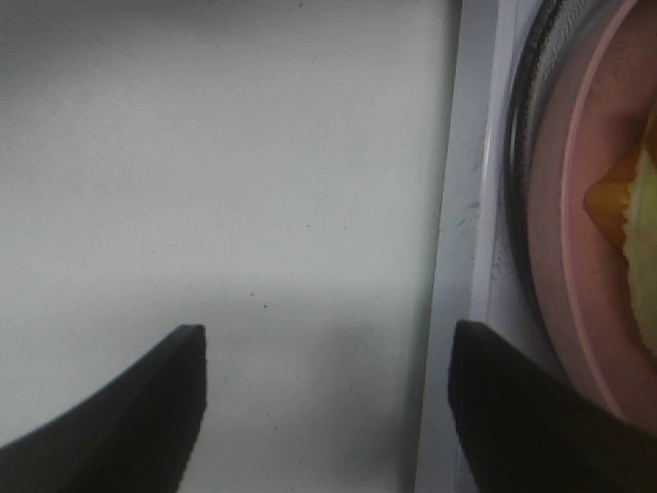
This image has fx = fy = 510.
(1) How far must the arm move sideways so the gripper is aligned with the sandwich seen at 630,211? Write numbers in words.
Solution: right: four inches
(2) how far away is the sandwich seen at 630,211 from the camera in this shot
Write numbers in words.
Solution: seven inches
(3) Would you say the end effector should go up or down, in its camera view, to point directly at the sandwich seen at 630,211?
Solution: up
